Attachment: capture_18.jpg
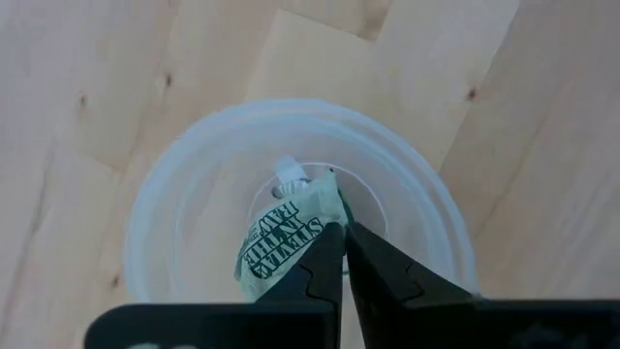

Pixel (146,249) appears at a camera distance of 16cm.
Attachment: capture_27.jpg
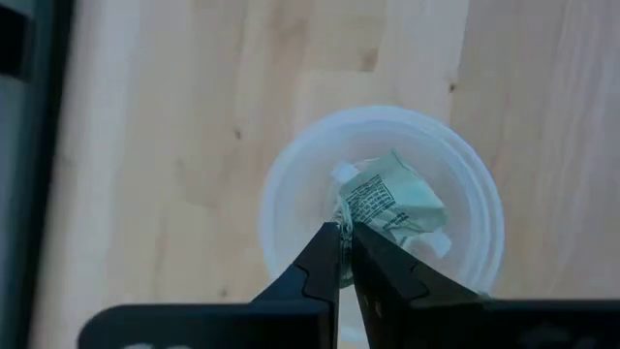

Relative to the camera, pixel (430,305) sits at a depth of 5cm.
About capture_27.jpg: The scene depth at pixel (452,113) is 18cm.
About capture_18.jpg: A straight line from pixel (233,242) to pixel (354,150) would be 7cm long.
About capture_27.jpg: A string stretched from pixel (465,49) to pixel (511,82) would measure 3cm.
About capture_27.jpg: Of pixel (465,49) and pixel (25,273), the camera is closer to pixel (465,49).
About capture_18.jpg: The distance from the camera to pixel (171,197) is 16cm.
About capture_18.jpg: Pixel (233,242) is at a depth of 15cm.
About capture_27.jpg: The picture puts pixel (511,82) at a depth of 17cm.
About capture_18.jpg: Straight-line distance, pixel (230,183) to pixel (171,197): 3cm.
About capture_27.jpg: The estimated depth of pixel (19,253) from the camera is 26cm.
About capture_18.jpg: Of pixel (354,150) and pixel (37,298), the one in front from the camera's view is pixel (354,150).
